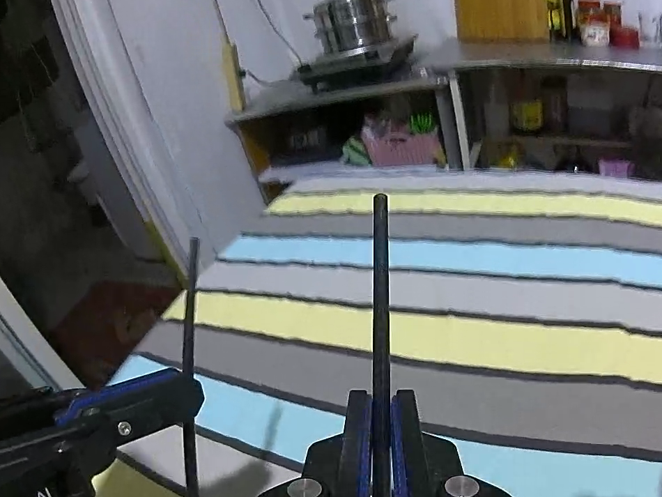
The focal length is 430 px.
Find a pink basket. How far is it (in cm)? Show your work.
Position in the image: (400, 148)
Edges: (366, 150), (440, 145)
Apparent size = √((440 - 366)² + (150 - 145)²) = 74 px
Real size ≈ 21.9 cm
Depth = focal length × real size / apparent size = 430 × 21.9 / 74 = 127.3 cm
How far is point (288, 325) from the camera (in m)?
0.379
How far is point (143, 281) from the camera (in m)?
1.913
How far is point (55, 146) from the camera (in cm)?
234.5
